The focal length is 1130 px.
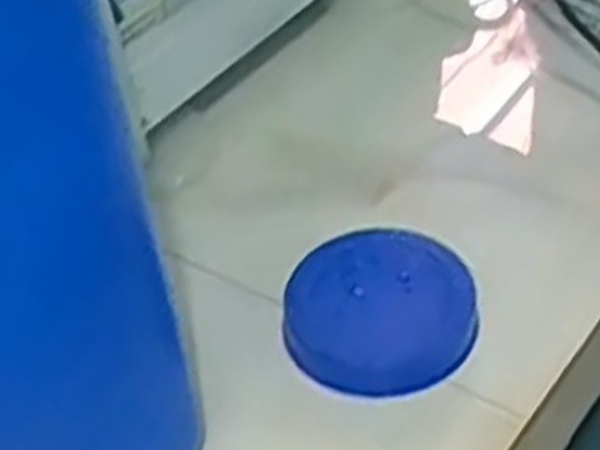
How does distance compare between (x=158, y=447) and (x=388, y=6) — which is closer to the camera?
(x=158, y=447)

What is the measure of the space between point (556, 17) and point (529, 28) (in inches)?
1.30

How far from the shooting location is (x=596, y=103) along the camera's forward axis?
902 mm

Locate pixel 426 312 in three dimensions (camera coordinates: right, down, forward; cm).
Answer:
(7.6, 5.3, 67.5)

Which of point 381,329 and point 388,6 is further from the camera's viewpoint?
point 388,6

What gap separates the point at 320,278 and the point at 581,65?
1.093 feet

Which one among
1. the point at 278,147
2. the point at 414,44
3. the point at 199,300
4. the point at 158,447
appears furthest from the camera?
the point at 414,44

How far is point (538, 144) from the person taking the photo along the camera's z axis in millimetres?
1004

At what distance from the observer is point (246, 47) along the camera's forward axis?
1.00 metres

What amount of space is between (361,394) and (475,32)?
1.741 ft

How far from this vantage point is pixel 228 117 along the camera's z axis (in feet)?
2.76

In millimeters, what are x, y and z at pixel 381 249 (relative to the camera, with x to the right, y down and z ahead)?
(51, 15, 714)

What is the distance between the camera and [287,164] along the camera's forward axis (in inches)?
32.72

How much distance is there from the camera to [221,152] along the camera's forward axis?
2.744 ft

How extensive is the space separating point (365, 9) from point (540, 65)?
0.17m

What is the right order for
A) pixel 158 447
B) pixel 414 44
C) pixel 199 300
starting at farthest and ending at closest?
pixel 414 44 > pixel 199 300 > pixel 158 447

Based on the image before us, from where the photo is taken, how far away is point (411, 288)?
69.4 centimetres

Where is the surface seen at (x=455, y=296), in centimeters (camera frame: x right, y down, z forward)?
(9.5, 4.3, 68.6)

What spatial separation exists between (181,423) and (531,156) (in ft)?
1.73

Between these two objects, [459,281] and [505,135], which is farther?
[505,135]

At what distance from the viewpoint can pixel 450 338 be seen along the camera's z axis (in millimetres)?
660

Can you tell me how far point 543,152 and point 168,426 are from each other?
51.2cm

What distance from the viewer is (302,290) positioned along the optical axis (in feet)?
2.35
